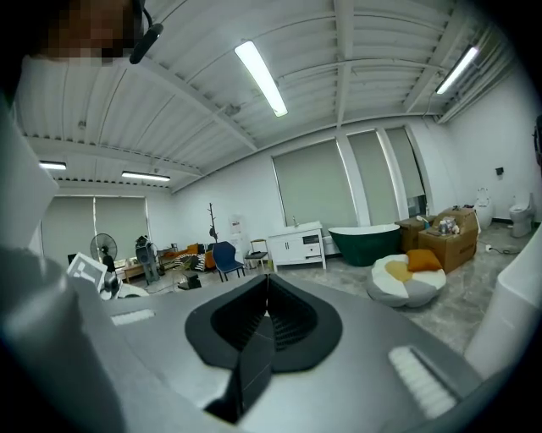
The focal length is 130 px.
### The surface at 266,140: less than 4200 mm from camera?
Yes

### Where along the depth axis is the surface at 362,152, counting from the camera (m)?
About 2.262 m

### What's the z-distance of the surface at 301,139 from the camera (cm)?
About 266.6 cm

